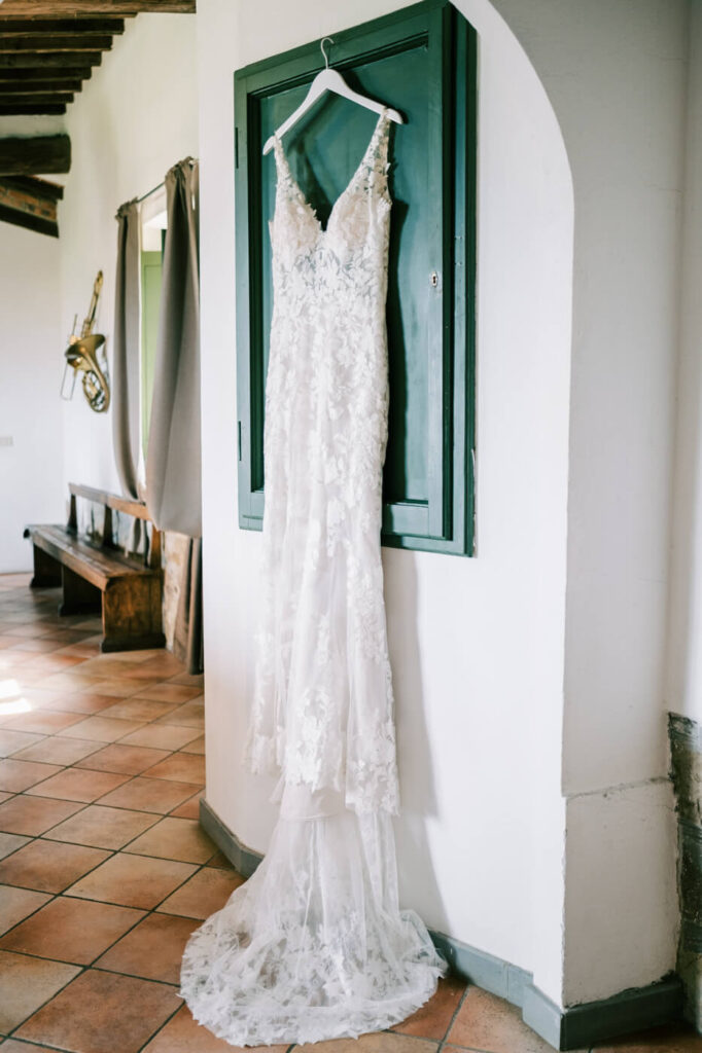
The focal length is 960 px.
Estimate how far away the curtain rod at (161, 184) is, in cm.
564.3
